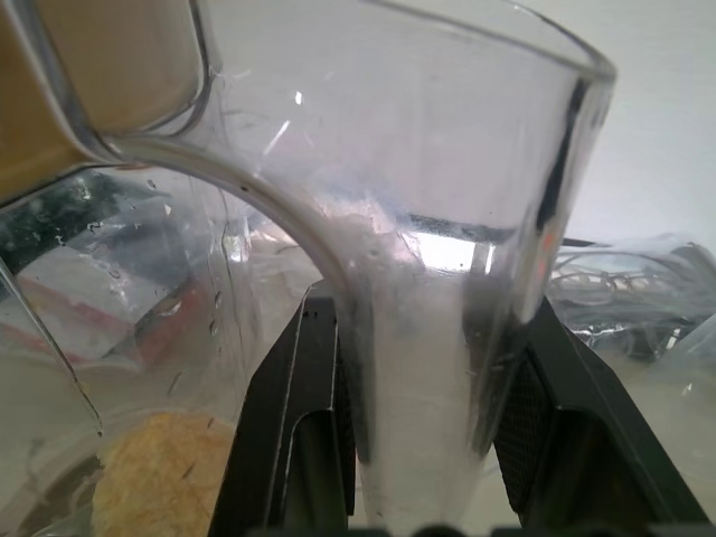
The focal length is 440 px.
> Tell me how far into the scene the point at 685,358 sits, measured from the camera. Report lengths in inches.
approx. 13.3 inches
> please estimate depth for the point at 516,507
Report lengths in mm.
approx. 71 millimetres
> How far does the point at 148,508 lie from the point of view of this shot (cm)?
approx. 10.9 centimetres
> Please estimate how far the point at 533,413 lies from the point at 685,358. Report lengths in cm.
approx. 36.1 centimetres
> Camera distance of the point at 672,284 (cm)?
approx. 41.4 centimetres
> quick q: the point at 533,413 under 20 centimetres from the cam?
yes
